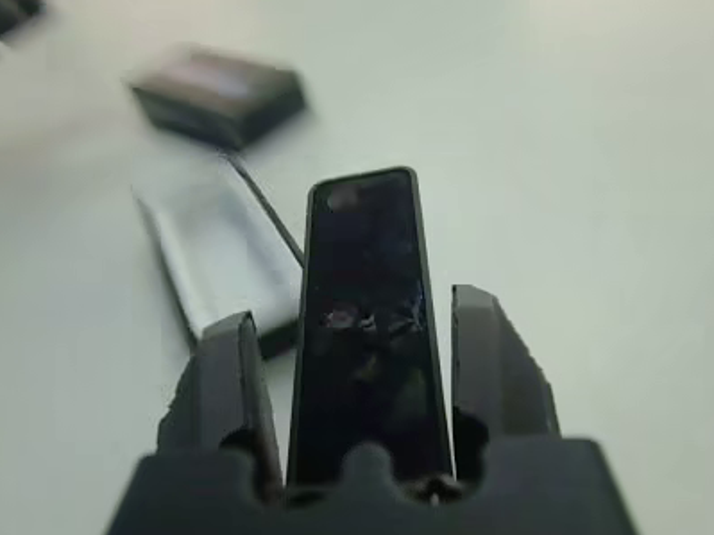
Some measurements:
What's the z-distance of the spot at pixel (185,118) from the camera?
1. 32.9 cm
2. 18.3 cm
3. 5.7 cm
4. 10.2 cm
1
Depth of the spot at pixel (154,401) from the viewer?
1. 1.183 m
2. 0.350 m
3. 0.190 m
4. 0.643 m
3
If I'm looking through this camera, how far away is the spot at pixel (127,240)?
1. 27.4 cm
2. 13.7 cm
1
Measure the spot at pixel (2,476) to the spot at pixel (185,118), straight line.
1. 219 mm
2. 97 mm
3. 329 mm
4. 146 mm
1
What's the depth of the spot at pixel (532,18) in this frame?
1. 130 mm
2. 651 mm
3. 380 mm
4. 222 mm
3
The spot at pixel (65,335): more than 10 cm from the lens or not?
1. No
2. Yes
2
